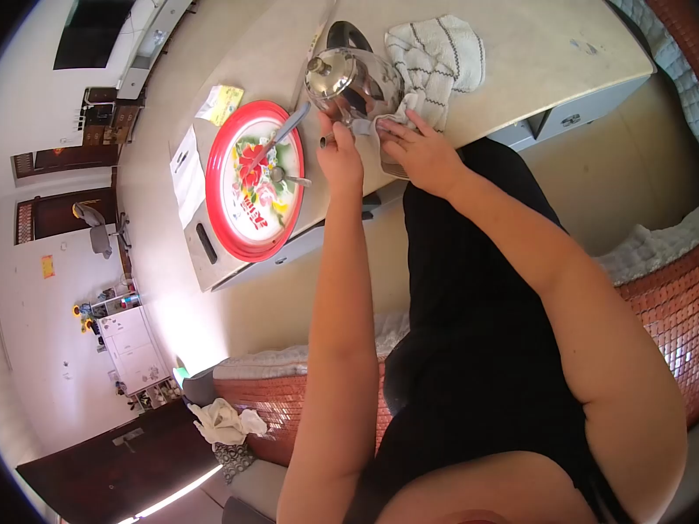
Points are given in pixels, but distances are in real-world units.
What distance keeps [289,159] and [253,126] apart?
0.576 ft

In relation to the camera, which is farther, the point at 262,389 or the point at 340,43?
the point at 262,389

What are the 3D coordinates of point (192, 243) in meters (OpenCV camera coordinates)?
(-0.568, -0.065, 0.851)

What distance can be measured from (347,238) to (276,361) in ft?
2.593

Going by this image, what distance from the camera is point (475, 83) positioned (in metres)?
0.311

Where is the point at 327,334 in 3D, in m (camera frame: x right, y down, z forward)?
(-0.026, 0.084, 0.304)

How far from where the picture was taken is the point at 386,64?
34.9 cm

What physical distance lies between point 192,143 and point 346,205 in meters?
0.774

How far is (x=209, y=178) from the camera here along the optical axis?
26.71 inches

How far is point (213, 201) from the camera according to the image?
0.688m

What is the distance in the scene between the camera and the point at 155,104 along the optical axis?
1.927 m

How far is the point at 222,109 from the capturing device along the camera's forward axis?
57.5cm

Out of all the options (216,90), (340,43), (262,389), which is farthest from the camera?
(262,389)

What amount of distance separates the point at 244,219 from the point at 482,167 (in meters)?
0.633

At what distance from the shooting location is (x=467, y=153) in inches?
24.76

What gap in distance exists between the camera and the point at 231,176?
2.170 feet

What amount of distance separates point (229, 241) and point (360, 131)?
45.0 cm

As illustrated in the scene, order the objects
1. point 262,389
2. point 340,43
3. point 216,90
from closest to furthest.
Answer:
point 340,43, point 216,90, point 262,389

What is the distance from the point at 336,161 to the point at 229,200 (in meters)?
0.476

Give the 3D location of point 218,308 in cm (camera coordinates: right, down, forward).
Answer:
(-93.9, 33.3, 174.2)

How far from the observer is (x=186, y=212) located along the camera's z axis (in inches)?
32.26

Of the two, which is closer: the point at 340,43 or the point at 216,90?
the point at 340,43

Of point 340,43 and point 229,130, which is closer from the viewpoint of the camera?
point 340,43
